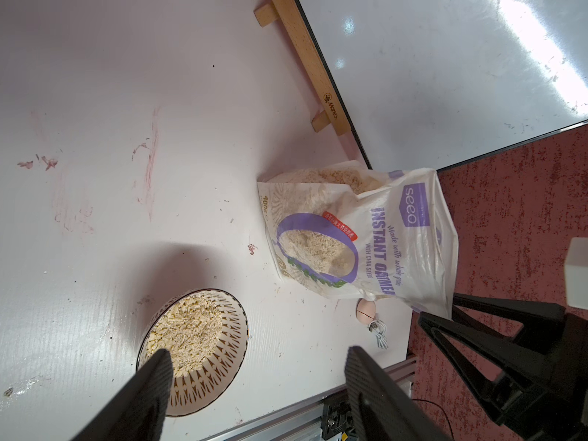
I need the offset from my fingertips to the wooden stand at (341, 121) along my own left/right, up/down and forward/back axes. Give it in mm. Say it as you would aloud.
right: one hundred eighteen millimetres, then up: forty-four millimetres, then forward: three hundred thirteen millimetres
You're trying to reach the white board at (458, 78). Move left or right?
right
Robot, how far are your fingertips from the patterned bowl at (196, 388) in mm? Say it as you would aloud.
two hundred fourteen millimetres
According to the camera on the gripper, do we move up or down to point at the white board at (458, 78)?
up
If the gripper moves 100 millimetres in the direction it points, is it still short of the white board at (458, 78), or not? Return a boolean.
true
